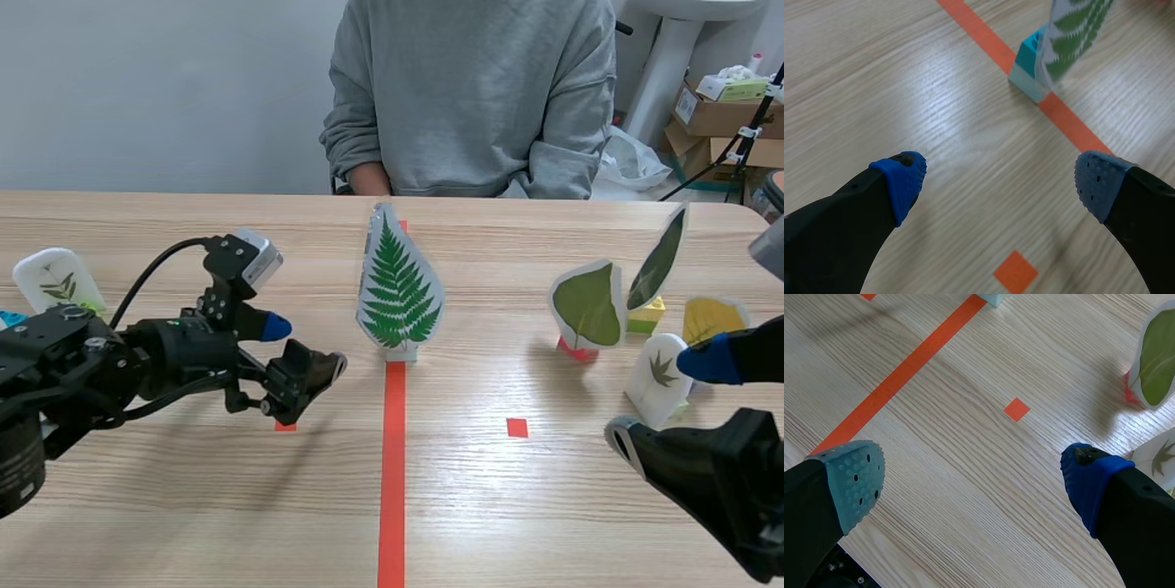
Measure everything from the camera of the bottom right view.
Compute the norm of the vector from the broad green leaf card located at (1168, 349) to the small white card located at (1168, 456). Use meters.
~0.085 meters

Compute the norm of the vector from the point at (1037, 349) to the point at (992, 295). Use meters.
~0.076 meters

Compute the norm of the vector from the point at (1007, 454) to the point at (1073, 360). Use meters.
~0.129 meters

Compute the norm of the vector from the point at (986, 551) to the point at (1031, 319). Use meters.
~0.255 meters

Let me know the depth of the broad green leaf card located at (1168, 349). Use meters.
~0.220 meters

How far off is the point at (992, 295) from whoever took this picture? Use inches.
~12.6 inches

